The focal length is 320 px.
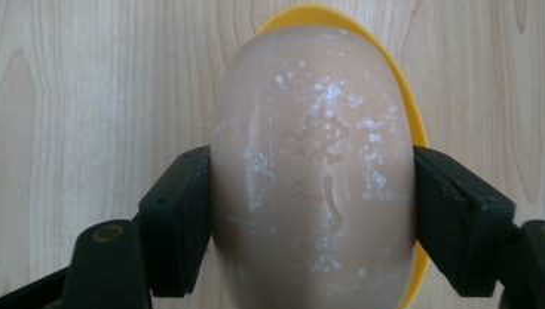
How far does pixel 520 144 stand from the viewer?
177 millimetres

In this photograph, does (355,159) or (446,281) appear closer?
(355,159)

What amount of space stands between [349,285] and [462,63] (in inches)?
6.36

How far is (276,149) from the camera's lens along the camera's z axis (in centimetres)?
7.7

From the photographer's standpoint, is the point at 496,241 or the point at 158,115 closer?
the point at 496,241

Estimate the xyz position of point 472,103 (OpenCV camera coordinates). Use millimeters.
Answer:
(114, -29, 178)

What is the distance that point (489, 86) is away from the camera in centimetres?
17.9

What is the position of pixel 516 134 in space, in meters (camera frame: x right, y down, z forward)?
(0.139, -0.011, 0.177)

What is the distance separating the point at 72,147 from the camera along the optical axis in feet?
0.584

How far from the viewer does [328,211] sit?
0.074 metres

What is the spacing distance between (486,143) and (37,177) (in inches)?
9.74

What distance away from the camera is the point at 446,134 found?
17.8 centimetres

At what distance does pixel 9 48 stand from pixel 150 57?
0.077 meters

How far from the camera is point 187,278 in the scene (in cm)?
7.2

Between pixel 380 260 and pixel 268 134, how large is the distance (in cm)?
4.1

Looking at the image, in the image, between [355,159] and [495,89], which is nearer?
[355,159]

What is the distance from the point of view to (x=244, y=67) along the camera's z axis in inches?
3.43

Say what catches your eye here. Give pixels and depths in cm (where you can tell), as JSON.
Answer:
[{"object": "wooden desk", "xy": [82, 64], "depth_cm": 18.1}, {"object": "yellow dish", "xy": [416, 125]}, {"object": "pale beige soap bar", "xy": [312, 176], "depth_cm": 7.5}]
